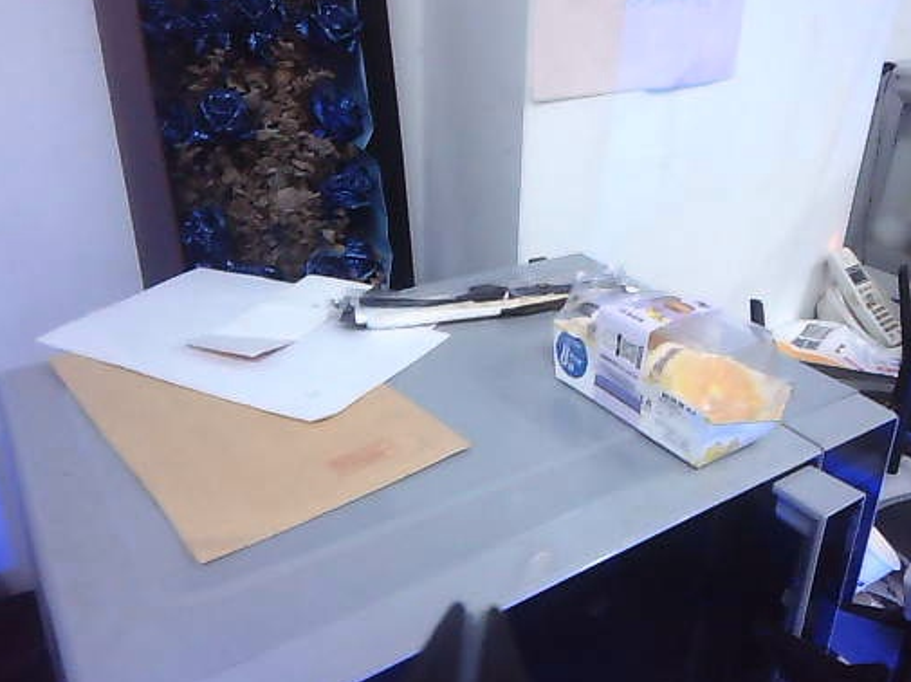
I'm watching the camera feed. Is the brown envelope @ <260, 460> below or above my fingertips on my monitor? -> above
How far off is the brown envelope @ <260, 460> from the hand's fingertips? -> 35.2 cm
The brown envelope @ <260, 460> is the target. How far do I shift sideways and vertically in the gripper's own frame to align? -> 14.2 cm to the left / 19.7 cm down
